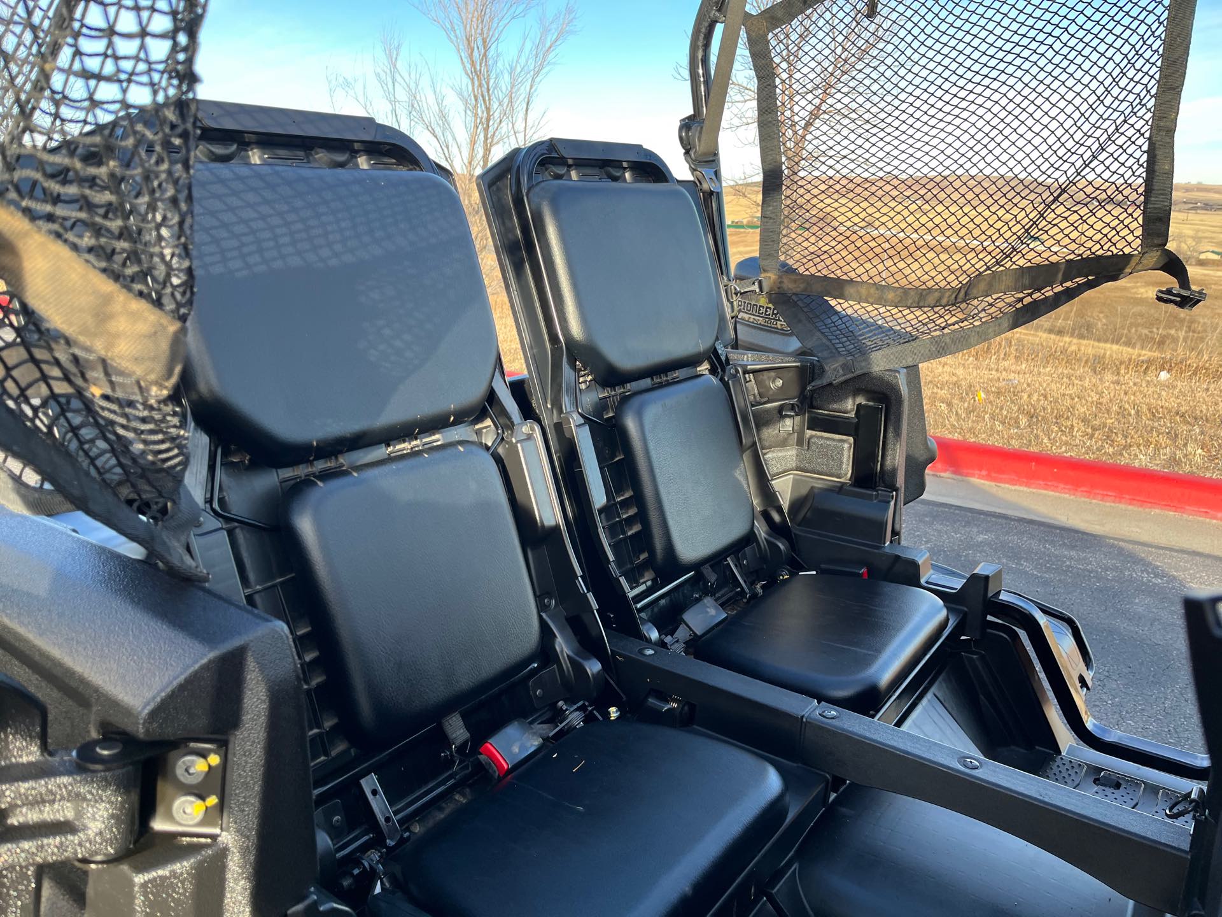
Width-wise, the black seat cushion located at (x=333, y=309) comes in at 0.37 m.
From the image, the width of the folding seat frame located at (x=686, y=433) is estimated at 0.44 m.
The depth of the black seat cushion located at (x=333, y=309) is 1.39 m.
The distance between the camera and the rear seat located at (x=697, y=445) comes out to 1.91 m.
Straight-line distance, the black vinyl seat back located at (x=361, y=440) to the net strap located at (x=977, y=281): 0.88 m.
